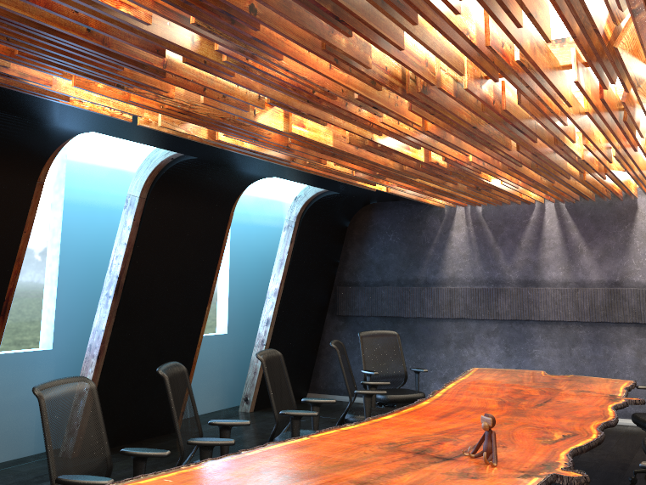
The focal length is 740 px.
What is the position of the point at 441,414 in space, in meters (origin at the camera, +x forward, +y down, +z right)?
(5.79, 1.25, 0.88)

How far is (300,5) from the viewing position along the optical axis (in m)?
3.07

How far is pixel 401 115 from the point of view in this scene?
513 centimetres

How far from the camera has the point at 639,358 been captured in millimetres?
10130

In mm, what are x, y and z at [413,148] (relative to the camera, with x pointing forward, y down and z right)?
(6882, -873, 846)

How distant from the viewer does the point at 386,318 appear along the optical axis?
1182 cm

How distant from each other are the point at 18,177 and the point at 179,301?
114 inches

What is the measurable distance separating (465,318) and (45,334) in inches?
231

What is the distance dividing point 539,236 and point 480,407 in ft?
17.1

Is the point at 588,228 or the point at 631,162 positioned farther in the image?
the point at 588,228

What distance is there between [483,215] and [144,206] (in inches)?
211

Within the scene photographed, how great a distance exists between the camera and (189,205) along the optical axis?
28.1 feet

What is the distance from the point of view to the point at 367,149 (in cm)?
645

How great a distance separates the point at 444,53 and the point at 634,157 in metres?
3.92

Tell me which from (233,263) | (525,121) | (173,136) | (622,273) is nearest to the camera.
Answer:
(525,121)

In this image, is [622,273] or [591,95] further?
[622,273]

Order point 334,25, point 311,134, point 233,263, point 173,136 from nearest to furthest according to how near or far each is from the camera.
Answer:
point 334,25 < point 311,134 < point 173,136 < point 233,263

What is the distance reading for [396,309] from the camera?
1173cm

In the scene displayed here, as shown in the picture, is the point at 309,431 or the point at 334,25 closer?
the point at 334,25

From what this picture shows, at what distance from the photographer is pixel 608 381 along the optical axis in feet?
25.7

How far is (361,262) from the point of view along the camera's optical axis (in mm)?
12067

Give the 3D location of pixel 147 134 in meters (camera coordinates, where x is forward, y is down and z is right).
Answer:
(6.45, -0.94, -1.54)

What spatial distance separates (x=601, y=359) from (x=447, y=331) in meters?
2.15
